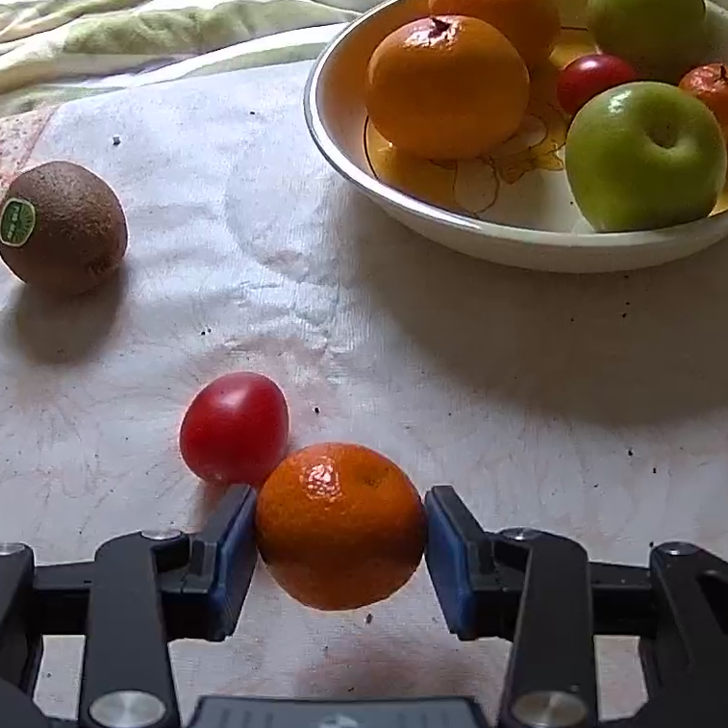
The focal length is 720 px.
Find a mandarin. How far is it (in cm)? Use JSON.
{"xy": [338, 515], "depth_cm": 12.5}
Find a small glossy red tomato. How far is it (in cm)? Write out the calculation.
Position in the image: (237, 420)
Edges: (181, 427), (288, 430)
Size in pixels = √((288 - 181)² + (430 - 427)²) = 107 px
Physical size ≈ 3.0 cm
Distance from the camera = focal length · physical size / size in pixels = 720 · 3.0 / 107 = 20.2 cm
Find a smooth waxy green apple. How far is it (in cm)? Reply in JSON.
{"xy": [642, 147], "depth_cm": 19.2}
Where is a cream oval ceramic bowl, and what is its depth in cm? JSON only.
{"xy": [514, 234], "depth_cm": 20.0}
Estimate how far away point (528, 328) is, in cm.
22.2
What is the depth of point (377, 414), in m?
0.21
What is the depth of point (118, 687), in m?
0.06
